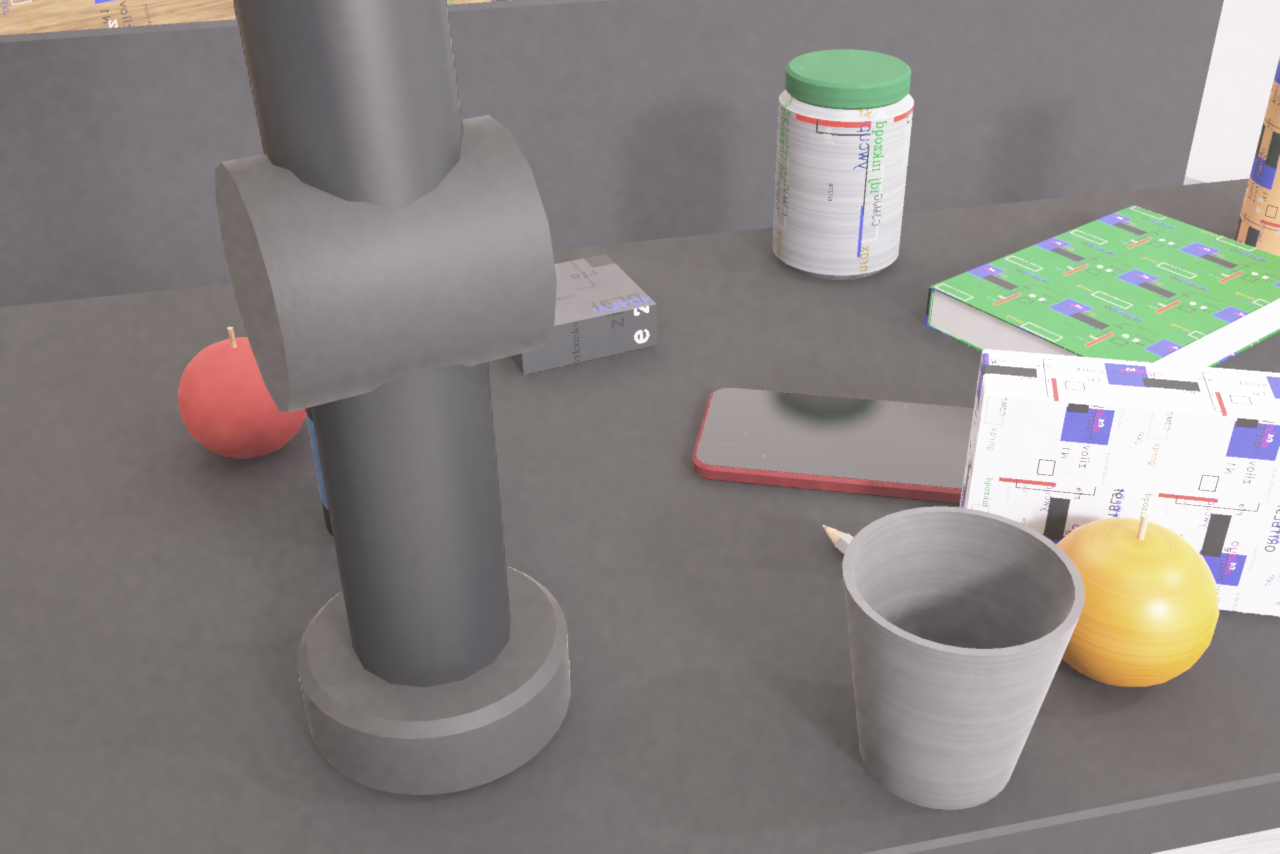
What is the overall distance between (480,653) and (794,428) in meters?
0.24

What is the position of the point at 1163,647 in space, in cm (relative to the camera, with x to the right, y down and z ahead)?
(18.6, 7.8, 45.9)

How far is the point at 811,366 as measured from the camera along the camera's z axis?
704 millimetres

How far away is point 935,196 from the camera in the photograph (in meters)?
1.10

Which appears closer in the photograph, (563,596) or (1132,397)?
(1132,397)

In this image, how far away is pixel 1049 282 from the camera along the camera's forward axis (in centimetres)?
73.1

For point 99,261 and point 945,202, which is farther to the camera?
point 945,202

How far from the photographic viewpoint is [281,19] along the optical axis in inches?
13.23

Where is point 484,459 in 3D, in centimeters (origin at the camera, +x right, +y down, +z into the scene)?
(-5.0, 1.1, 41.9)

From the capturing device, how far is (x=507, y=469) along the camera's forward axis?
2.045ft

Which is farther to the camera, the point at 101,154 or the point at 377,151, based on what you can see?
the point at 101,154

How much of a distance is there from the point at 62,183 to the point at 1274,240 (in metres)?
0.82

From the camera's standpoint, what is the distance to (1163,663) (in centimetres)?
46.2

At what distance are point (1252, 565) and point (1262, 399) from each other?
7.0 cm

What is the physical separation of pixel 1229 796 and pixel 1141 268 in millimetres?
376

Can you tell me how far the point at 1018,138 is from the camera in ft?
3.59

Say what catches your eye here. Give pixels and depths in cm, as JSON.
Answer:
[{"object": "cup", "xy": [947, 695], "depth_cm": 40.4}, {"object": "book", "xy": [1117, 295], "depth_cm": 71.6}]

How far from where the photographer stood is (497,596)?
0.45 metres
